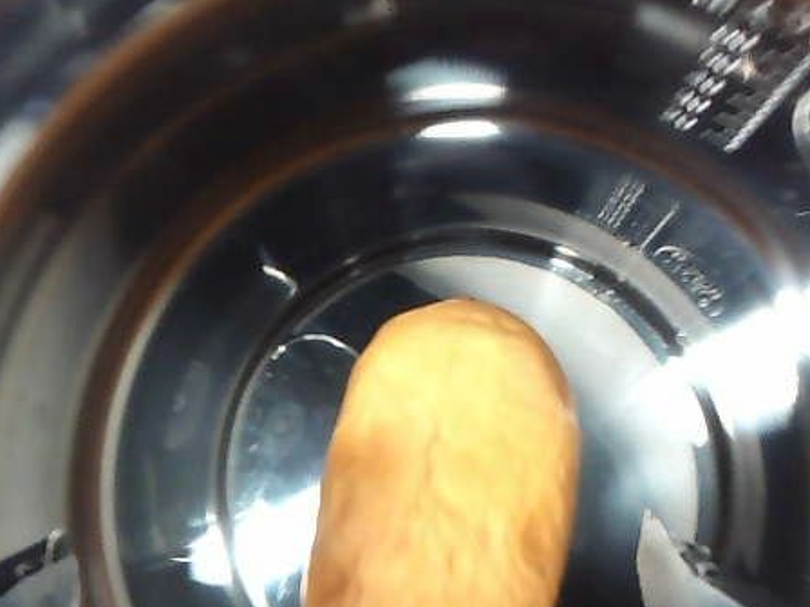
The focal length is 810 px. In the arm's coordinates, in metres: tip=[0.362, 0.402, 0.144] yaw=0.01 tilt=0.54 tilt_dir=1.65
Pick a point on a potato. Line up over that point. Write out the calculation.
Potato: at (445, 528)
Going straight down, the gripper lands at: (368, 553)
Gap right in the picture ≈ 0.014 m
Gap up in the picture ≈ 0.004 m
Picture right, in the arm's axes = (cos(yaw), sin(yaw)) = (cos(0.01), sin(0.01)) = (1.000, 0.010)
Picture up, in the arm's axes = (-sin(yaw), cos(yaw)) = (-0.010, 1.000)
Move = gap right · picture right + gap up · picture up = 0.014 · (1.000, 0.010) + 0.004 · (-0.010, 1.000) = (0.014, 0.004) m
Target = tip + move = (0.362, 0.402) + (0.014, 0.004) = (0.376, 0.406) m
Length of the move = √(0.014² + 0.004²) = 0.015 m
Already lined up (within 0.02 m)? 0.015 < 0.02, so yes
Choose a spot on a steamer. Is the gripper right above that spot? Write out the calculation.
Steamer: at (9, 237)
Going straight down, the gripper lands at: (368, 553)
Gap right in the picture ≈ -0.062 m
Gap up in the picture ≈ 0.054 m
Picture right, in the arm's axes = (cos(yaw), sin(yaw)) = (cos(0.01), sin(0.01)) = (1.000, 0.010)
Picture up, in the arm's axes = (-sin(yaw), cos(yaw)) = (-0.010, 1.000)
Move = gap right · picture right + gap up · picture up = -0.062 · (1.000, 0.010) + 0.054 · (-0.010, 1.000) = (-0.063, 0.053) m
Target = tip + move = (0.362, 0.402) + (-0.063, 0.053) = (0.299, 0.455) m
Length of the move = √((-0.063)² + 0.053²) = 0.082 m
Lined up (within 0.02 m)? 0.082 ≥ 0.02, so no
